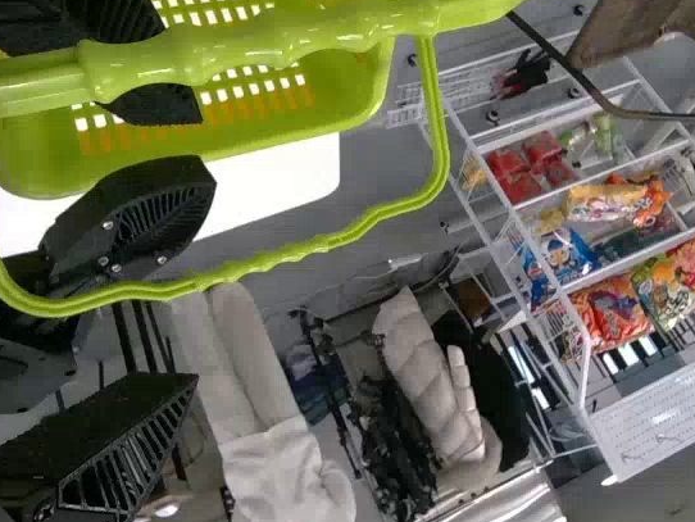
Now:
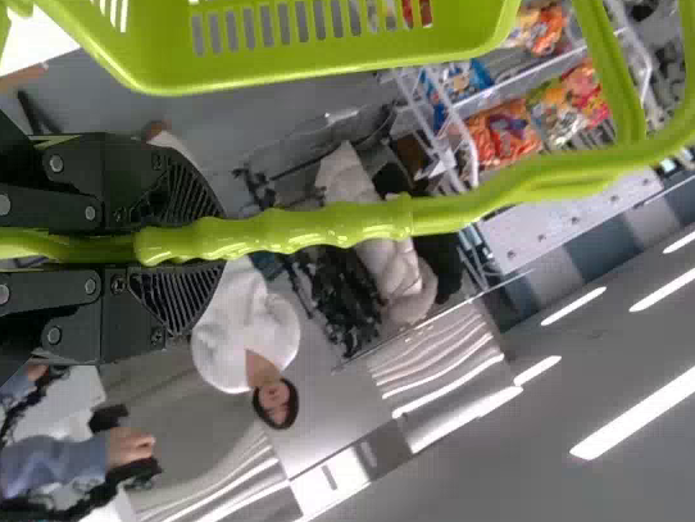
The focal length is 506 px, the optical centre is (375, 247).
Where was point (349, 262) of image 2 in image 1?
[404, 417]
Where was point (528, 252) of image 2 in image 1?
[645, 455]
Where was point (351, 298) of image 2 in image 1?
[407, 462]
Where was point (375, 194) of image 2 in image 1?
[434, 343]
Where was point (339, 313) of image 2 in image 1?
[391, 477]
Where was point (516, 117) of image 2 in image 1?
[622, 295]
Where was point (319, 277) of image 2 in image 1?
[373, 435]
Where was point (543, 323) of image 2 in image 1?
[604, 483]
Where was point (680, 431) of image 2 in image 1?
out of view
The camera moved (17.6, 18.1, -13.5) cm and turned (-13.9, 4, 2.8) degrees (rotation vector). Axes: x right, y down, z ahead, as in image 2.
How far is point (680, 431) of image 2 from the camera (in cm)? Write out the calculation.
In image 1: out of view, so can't triangulate
Depth ≈ 277.2 cm
